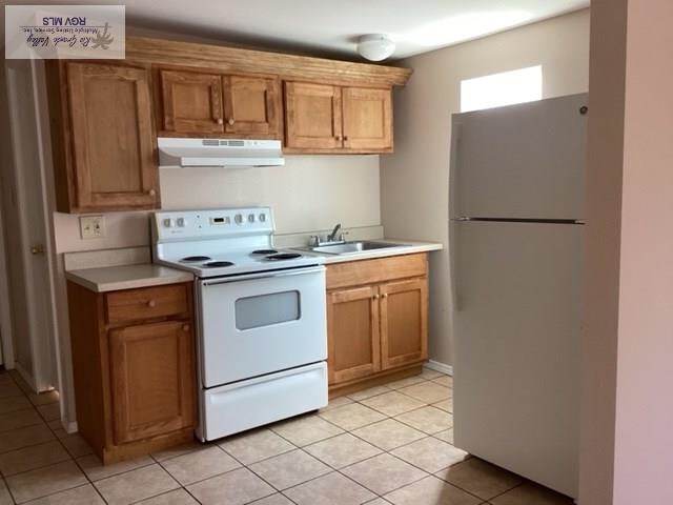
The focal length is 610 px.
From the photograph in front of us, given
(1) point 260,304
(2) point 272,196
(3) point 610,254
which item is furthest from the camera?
(2) point 272,196

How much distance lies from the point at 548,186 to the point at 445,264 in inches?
66.2

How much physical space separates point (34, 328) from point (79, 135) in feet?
5.01

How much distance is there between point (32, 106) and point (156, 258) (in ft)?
3.59

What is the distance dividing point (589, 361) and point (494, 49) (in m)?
2.40

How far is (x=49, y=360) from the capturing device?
3830mm

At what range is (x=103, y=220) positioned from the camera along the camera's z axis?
3211mm

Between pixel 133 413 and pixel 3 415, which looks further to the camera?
pixel 3 415

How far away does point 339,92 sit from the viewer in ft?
12.4

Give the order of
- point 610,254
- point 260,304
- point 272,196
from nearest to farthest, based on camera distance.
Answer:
point 610,254, point 260,304, point 272,196

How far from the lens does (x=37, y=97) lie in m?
3.11

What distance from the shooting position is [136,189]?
10.1 feet

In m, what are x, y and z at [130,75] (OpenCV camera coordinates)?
(-1.02, -0.88, 3.02)

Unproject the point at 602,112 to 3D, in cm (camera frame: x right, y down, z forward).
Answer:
(69, -37, 158)

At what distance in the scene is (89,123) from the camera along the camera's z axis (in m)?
2.93

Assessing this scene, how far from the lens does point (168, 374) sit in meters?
2.93

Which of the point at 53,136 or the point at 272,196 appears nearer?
the point at 53,136

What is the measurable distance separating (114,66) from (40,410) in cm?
202

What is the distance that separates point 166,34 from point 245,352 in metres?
1.81

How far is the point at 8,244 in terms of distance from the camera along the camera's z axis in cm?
417

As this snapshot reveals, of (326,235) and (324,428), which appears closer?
(324,428)

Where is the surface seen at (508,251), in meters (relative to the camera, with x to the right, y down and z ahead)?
(0.71, 0.00, 2.52)

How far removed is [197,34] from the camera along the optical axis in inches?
134
